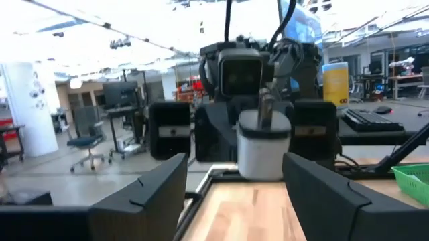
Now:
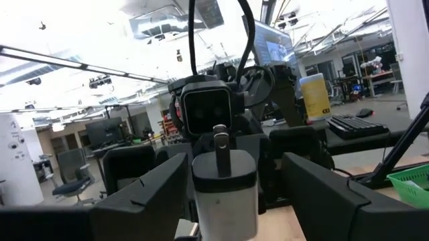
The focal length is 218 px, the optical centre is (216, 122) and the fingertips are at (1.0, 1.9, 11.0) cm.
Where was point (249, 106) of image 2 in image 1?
[276, 76]
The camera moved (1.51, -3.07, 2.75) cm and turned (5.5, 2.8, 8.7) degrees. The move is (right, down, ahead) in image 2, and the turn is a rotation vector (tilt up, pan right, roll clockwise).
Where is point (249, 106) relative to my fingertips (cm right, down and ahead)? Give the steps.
In image 1: (276, 76)
Lens distortion: small
Corrected for the turn = (276, 76) rotated by (-5.5, -2.8, -8.7) degrees = (258, 90)
Shift in y = 90 - 106 = -16 px
Pixels from centre = 90 - 122 = -32 px
Depth = (focal length × move down - pixels from centre × move ahead) / shift = (218 × (-3.07) - (-32) × 2.75) / (-16) = (-669.26 - (-88)) / (-16) = -581.26 / (-16) = 36.3 cm
Right of the camera = (x - centre x) × depth / focal length = (249 - 216) × 36.3 / 218 = 5.5 cm
Down from the camera = (y - centre y) × depth / focal length = (106 - 122) × 36.3 / 218 = -2.7 cm
Offset = (right, down, depth) - fingertips = (5.5, -2.7, 36.3) - (1.0, 1.9, 11.0) = (4.5, -4.6, 25.3) cm
Would closing now pinch that exact spot? no
